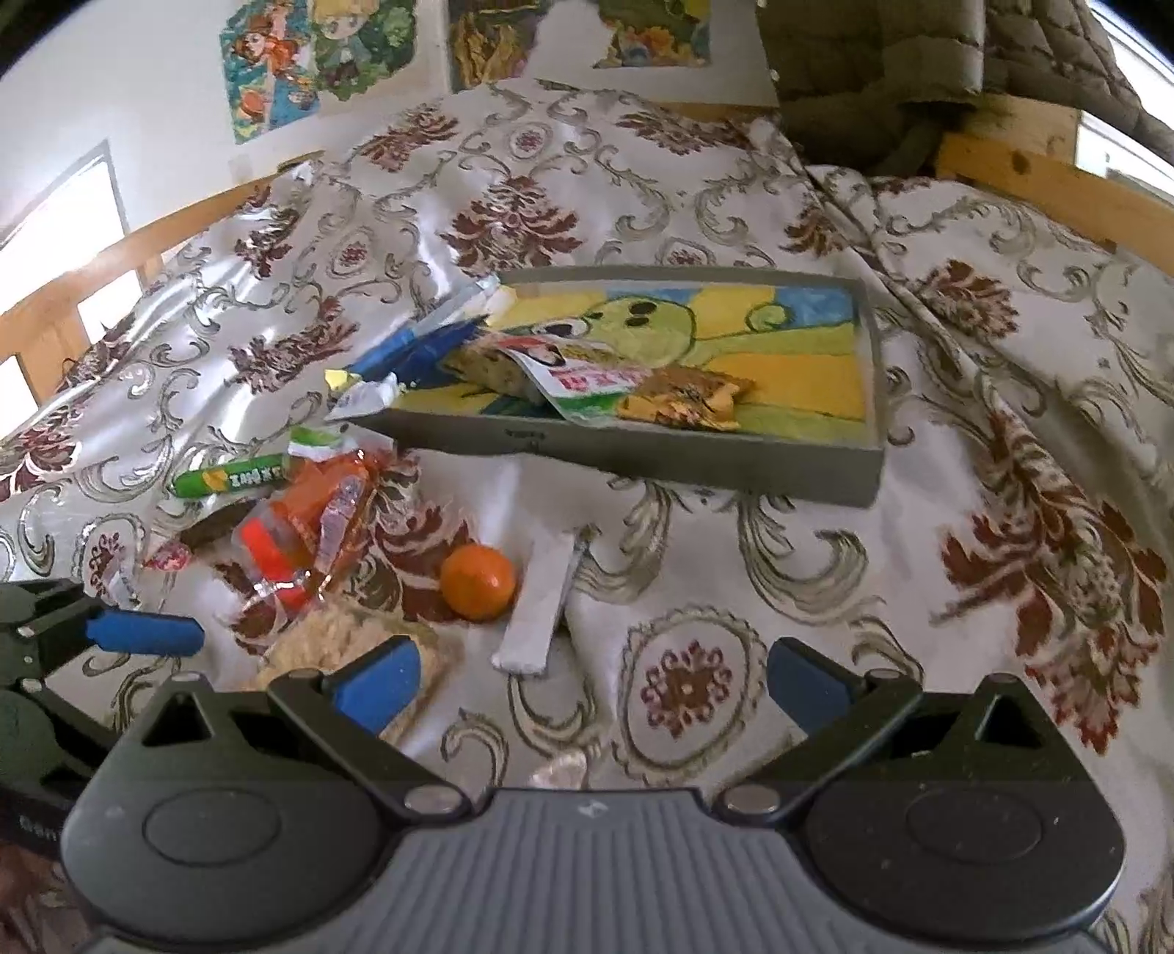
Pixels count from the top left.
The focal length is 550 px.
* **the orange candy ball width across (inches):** 1.4
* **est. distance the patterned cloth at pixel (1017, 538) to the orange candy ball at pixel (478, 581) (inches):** 10.5
